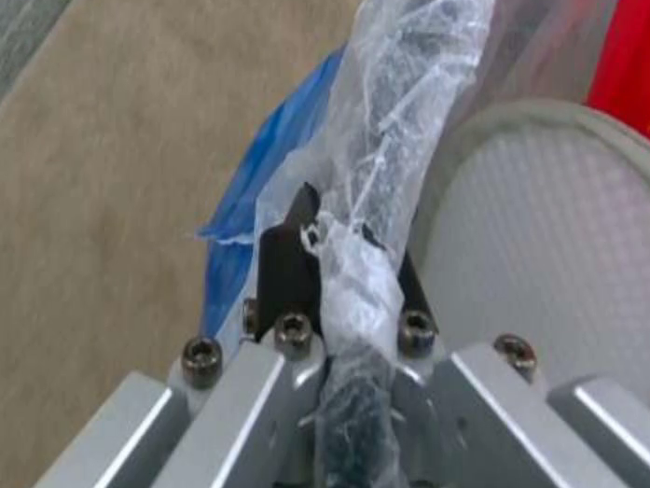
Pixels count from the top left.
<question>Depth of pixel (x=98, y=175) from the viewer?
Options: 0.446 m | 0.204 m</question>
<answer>0.446 m</answer>
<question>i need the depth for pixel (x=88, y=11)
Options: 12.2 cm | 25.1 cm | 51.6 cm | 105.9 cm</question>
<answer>51.6 cm</answer>
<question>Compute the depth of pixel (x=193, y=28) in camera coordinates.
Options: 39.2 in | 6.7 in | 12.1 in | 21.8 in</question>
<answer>21.8 in</answer>
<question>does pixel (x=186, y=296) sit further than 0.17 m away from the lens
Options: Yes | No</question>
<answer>Yes</answer>
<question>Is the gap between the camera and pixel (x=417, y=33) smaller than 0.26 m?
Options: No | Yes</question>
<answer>Yes</answer>
